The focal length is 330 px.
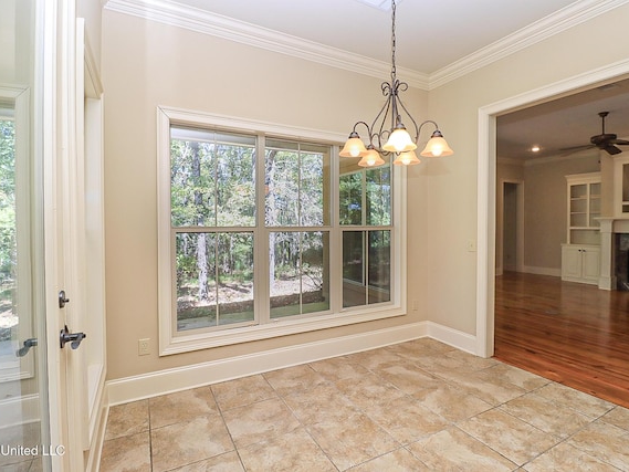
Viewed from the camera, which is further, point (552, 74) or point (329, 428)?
point (552, 74)

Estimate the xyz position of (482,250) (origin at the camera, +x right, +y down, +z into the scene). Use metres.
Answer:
(1.64, 0.14, 3.15)

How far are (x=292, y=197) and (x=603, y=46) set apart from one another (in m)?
2.63

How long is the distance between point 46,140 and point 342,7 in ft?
7.38

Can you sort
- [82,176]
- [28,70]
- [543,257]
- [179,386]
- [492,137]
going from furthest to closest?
[543,257] → [492,137] → [179,386] → [82,176] → [28,70]

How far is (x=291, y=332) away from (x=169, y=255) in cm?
125

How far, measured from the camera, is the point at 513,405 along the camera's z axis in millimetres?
2321

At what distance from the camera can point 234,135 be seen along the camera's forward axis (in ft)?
9.38

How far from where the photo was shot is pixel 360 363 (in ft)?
10.1

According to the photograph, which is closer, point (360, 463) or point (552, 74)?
point (360, 463)

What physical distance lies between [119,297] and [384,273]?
2515 millimetres

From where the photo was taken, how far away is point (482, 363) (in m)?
3.05

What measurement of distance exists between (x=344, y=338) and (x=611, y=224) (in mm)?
6652

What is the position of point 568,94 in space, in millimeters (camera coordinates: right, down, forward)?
(2044, -1135, 2591)

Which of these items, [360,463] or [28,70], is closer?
[28,70]

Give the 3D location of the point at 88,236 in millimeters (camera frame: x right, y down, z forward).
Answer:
(-1456, 1, 2159)

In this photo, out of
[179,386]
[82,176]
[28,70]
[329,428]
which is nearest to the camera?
[28,70]

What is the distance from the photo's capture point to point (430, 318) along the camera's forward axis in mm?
3780

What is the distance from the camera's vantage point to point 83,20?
1.58 meters

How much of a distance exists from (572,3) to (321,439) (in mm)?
3525

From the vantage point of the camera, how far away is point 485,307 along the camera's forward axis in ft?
10.3

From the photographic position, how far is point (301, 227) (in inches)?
123

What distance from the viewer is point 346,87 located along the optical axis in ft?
10.7
